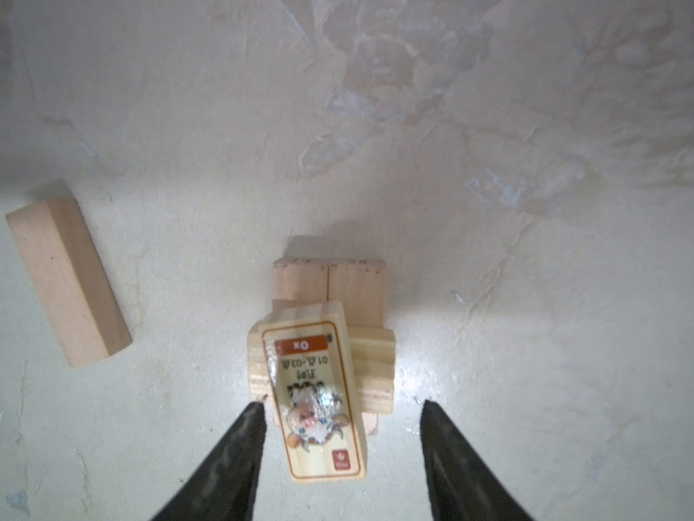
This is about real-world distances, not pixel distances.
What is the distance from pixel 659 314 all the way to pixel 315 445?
6.11 inches

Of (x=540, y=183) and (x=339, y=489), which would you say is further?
(x=339, y=489)

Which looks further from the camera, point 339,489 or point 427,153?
point 339,489

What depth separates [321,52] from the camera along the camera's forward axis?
0.406 feet

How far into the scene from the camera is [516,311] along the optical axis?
0.135m

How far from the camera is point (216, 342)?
5.98 inches

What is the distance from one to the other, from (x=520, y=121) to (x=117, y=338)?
0.694 feet

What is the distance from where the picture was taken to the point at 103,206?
14.5 centimetres

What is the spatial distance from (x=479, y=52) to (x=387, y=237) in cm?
7.9

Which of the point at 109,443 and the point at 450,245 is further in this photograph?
the point at 109,443

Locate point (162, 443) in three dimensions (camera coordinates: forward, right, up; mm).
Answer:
(166, -105, -97)

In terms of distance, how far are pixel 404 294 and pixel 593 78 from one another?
4.36 inches

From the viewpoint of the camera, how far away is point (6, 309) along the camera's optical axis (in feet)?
0.528

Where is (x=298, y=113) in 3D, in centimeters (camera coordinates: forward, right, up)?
(12.9, -2.2, 6.1)

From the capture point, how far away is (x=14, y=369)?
167mm

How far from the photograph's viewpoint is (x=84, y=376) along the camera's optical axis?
0.163 metres

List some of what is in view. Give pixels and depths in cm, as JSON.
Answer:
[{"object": "printed block", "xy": [315, 406], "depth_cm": 10.4}, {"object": "tower", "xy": [355, 289], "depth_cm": 12.5}]

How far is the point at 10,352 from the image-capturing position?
16.6 centimetres
